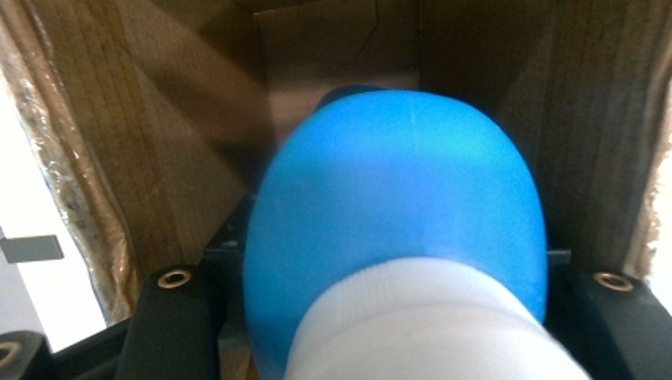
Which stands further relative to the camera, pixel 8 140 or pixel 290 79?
pixel 8 140

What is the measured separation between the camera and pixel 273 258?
0.242ft

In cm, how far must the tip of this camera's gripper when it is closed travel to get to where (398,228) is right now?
4.5

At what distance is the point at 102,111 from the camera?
0.066 meters

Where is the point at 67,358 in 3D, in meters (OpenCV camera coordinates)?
(-0.053, 0.033, 0.068)

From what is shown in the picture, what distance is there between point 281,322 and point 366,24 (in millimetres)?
178

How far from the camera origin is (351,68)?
0.205 metres

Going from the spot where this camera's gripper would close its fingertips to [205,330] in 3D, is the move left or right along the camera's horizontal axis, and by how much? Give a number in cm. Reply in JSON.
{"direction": "left", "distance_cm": 3.4}

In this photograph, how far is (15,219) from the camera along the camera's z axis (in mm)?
257

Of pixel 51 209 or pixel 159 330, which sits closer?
pixel 159 330

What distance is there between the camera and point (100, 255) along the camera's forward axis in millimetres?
63

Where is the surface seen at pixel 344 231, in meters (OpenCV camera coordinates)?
(0.002, 0.008, 0.069)

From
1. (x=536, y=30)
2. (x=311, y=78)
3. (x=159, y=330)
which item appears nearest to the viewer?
(x=159, y=330)

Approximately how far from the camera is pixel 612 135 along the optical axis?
64 millimetres

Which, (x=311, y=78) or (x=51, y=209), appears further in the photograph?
(x=51, y=209)

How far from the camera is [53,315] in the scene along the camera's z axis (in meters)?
0.287

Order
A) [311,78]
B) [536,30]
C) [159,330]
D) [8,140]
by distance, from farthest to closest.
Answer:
[8,140] > [311,78] > [536,30] > [159,330]

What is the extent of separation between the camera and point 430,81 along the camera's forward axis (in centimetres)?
18.3

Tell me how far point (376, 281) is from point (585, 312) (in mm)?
43

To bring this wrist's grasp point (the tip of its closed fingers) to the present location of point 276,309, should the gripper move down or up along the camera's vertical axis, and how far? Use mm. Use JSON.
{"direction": "down", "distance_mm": 18}

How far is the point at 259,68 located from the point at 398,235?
15.4cm

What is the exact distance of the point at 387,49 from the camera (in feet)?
0.661

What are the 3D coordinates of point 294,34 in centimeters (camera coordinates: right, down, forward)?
(-2.5, -9.1, 19.9)

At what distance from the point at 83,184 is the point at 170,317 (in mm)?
29

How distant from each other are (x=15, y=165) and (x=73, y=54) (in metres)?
0.258

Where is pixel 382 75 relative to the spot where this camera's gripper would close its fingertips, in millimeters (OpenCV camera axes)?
(18, -77, 92)

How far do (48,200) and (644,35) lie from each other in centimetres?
33.0
